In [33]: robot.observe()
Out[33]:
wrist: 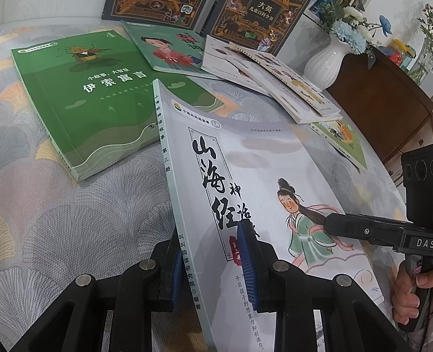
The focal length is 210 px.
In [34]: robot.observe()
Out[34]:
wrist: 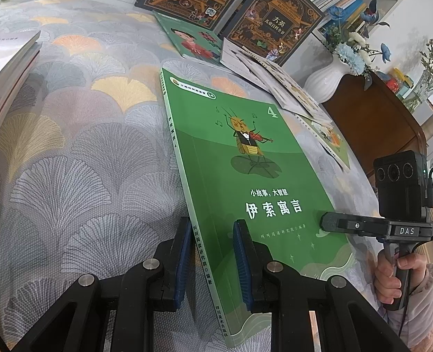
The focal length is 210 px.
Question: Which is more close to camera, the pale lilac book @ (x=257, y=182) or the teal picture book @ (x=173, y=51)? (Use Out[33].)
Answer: The pale lilac book.

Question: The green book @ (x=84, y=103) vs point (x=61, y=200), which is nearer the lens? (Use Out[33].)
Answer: Point (x=61, y=200).

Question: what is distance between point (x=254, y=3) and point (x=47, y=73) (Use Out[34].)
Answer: Around 47.7 centimetres.

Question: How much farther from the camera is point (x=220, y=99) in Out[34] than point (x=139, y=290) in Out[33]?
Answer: 15.7 centimetres.

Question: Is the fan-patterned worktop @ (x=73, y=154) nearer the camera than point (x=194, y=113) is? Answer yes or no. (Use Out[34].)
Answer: Yes.

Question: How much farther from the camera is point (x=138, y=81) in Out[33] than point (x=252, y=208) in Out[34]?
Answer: 2.5 centimetres.

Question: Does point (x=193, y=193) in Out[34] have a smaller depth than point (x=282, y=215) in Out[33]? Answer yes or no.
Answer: Yes.

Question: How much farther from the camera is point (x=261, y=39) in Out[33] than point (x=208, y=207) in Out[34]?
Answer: 29.5 centimetres.

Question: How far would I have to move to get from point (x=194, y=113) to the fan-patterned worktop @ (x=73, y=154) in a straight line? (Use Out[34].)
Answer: Around 10.8 centimetres.

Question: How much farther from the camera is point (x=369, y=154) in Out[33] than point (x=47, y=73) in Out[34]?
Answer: 28.2 centimetres.

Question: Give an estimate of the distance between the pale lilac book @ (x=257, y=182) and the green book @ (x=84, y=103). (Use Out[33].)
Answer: Around 15.4 centimetres.

